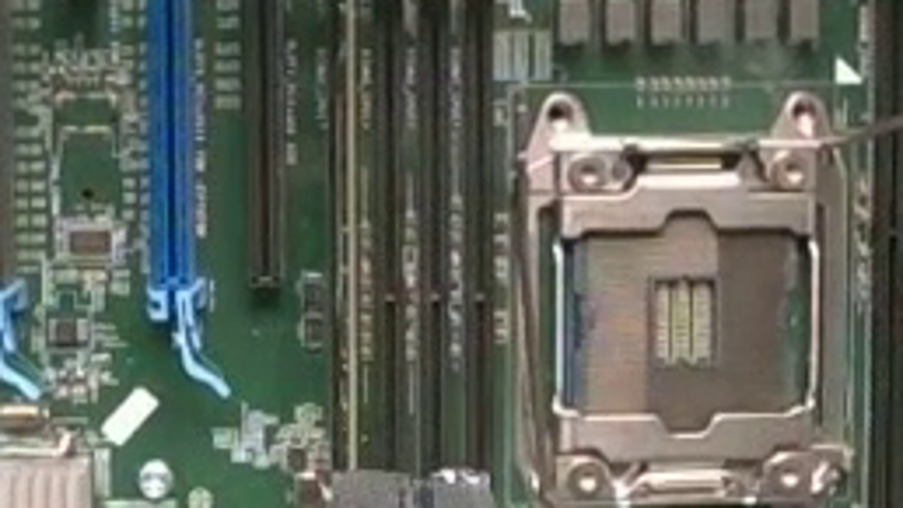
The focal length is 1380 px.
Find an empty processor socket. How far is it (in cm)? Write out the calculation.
Location: (680, 317)
Endpoints: (678, 140), (684, 504)
Apparent size = sqrt((684 - 678)**2 + (504 - 140)**2) = 364 px
Real size ~ 8.3 cm
Distance = focal length * real size / apparent size = 1380 * 8.3 / 364 = 31.5 cm
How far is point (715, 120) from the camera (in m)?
0.315
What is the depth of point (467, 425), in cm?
31.3
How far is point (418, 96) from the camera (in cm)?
31.2
